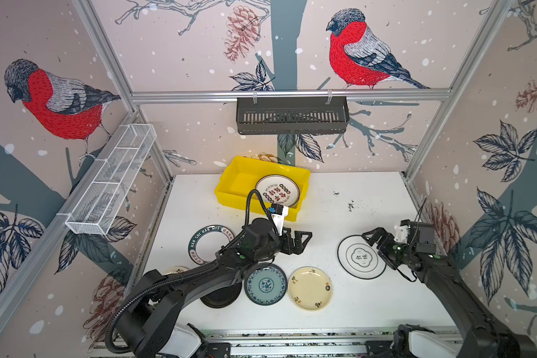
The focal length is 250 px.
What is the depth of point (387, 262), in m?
0.790
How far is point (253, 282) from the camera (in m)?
0.896
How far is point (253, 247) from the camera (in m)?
0.647
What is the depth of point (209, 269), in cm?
55.0
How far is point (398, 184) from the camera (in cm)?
122.6
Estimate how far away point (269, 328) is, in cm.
80.0
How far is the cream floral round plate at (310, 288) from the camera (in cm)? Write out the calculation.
Edge pixels: (294, 272), (325, 303)
Real size ≈ 14.3 cm
Size in the image = √((325 - 294)² + (303 - 272)²) = 44 px
Depth = focal length · real size / size in the image = 250 · 14.3 / 44 = 81.2 cm
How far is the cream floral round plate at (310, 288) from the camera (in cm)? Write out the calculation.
Edge pixels: (294, 304), (326, 272)
Real size ≈ 15.8 cm
Size in the image = √((326 - 294)² + (304 - 272)²) = 45 px
Depth = focal length · real size / size in the image = 250 · 15.8 / 45 = 87.8 cm
